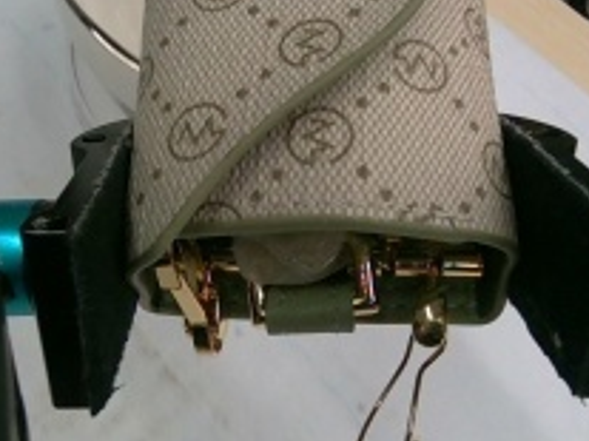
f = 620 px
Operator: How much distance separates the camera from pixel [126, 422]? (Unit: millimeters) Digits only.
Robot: 197
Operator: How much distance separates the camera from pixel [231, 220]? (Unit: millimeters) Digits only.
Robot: 85
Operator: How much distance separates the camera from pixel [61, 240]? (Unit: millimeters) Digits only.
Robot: 75
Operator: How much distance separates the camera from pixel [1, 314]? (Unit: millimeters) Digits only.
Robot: 66
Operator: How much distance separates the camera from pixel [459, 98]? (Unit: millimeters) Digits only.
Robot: 92
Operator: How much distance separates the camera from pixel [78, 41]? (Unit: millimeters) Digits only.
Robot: 196
